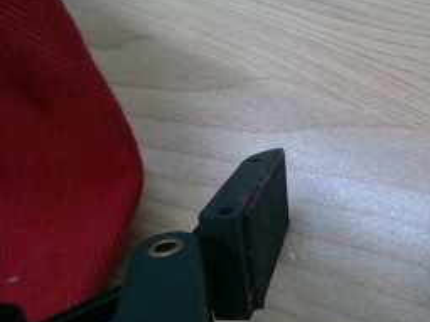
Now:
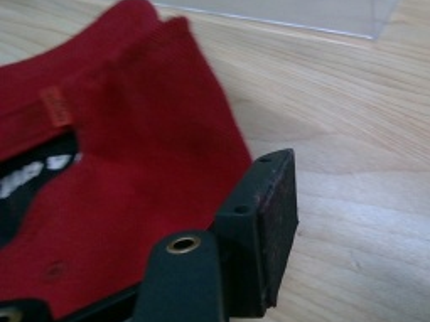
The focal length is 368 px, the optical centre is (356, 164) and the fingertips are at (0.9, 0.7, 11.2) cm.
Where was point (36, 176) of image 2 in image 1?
out of view
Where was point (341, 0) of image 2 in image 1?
out of view
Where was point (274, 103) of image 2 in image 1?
[184, 40]
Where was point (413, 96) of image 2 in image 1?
[370, 31]
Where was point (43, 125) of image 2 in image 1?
out of view
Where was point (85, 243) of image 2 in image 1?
out of view
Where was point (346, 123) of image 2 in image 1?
[282, 66]
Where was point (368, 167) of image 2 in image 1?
[311, 123]
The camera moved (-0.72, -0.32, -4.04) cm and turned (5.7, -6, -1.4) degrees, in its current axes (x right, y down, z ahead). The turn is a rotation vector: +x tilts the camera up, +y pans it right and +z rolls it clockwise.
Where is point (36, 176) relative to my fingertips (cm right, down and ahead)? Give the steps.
In image 1: out of view, so can't triangulate
Depth ≈ 17.1 cm
Right of the camera ≈ -15.1 cm
Down from the camera ≈ 0.5 cm
Offset = (right, down, depth) - fingertips = (-15.1, 0.5, 17.1) - (0.9, 0.7, 11.2) = (-16.0, -0.2, 5.9) cm
If I closed now, would that point be between the fingertips? no
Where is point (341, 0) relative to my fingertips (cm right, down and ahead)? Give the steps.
In image 1: out of view, so can't triangulate
Depth ≈ 20.5 cm
Right of the camera = (x - centre x) * depth / focal length = (341 - 356) * 20.5 / 368 = -0.8 cm
Down from the camera = (y - centre y) * depth / focal length = (0 - 164) * 20.5 / 368 = -9.1 cm
Offset = (right, down, depth) - fingertips = (-0.8, -9.1, 20.5) - (0.9, 0.7, 11.2) = (-1.7, -9.8, 9.3) cm
If I closed now, would that point be between the fingertips? no
